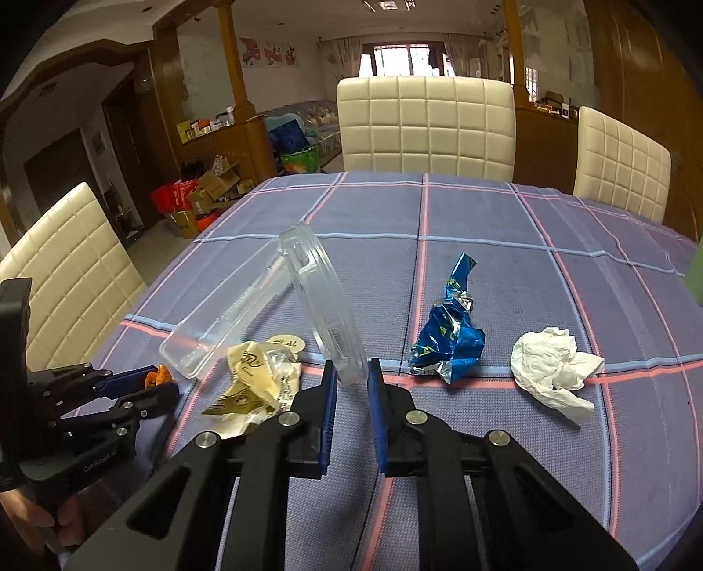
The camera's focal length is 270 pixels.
What is the depth value of the cream wrapper at column 255, row 382? No need to be exact.

~147 mm.

Can you tell if pixel column 479, row 211 is closer to the camera than pixel column 538, row 449?

No.

Depth of pixel column 233, row 456 from the viewer? No need to be exact.

~64 mm.

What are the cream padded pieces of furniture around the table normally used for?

Sitting on

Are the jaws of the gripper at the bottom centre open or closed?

Slightly open

The cream wrapper at column 255, row 382 and pixel column 367, row 225: distance? No need to be exact.

~232 mm.

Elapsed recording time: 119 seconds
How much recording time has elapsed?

119 seconds

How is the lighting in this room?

The table is evenly lit, while the window in the background is very bright.

